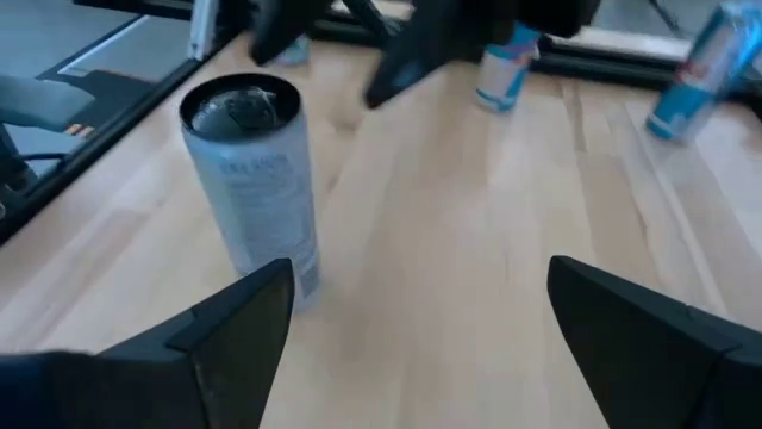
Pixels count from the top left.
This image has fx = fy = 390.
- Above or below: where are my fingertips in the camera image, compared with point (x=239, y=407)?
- above
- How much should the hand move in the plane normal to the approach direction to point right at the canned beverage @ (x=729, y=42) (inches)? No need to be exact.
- 12 in right / 3 in up
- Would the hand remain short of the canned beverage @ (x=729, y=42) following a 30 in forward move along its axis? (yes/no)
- no
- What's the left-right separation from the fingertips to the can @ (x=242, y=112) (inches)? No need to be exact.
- 3 in left
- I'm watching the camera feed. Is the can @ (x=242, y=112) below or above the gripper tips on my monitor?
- above
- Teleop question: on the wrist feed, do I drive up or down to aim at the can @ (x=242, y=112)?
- up
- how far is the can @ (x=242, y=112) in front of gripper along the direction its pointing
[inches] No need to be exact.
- roughly 3 in
